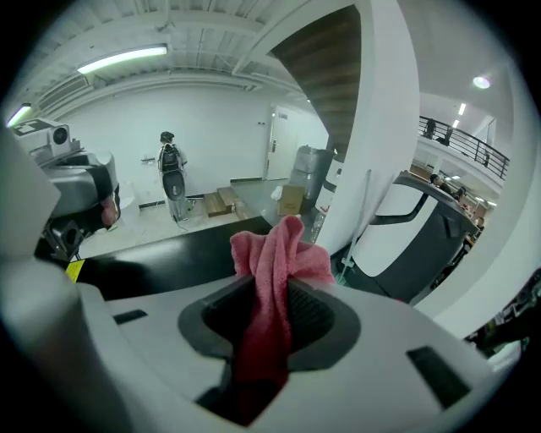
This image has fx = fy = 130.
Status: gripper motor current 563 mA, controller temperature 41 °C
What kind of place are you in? I am indoors in a workshop-like space with white walls and an exposed white ceiling.
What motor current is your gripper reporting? The gripper motor current is 563 mA.
Estimate how far from the lens the pink cloth at [275, 253] is. Tell me briefly. Depth: 0.11 metres.
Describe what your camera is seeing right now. A pinkish-red cloth is held between the dark gripper fingers in front of a white-walled indoor space with cardboard boxes, a door, machinery on the left and a railed balcony on the right.
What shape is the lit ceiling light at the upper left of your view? It is a long, thin, straight strip.
What's the distance from my viewpoint to pixel [302, 102]? Answer in a sentence. I'd say 2.94 metres.
